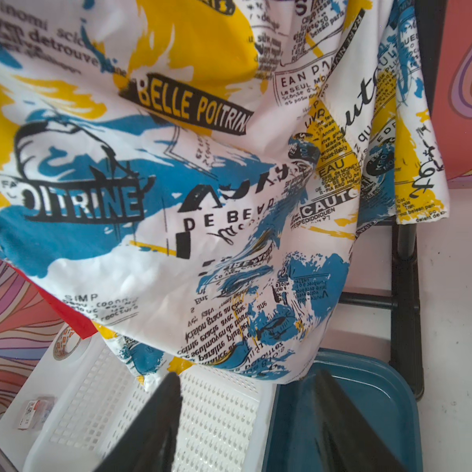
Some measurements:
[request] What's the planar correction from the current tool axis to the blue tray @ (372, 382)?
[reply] right by 17.8 centimeters, down by 25.3 centimeters
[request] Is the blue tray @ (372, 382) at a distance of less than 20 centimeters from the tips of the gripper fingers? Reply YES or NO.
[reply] NO
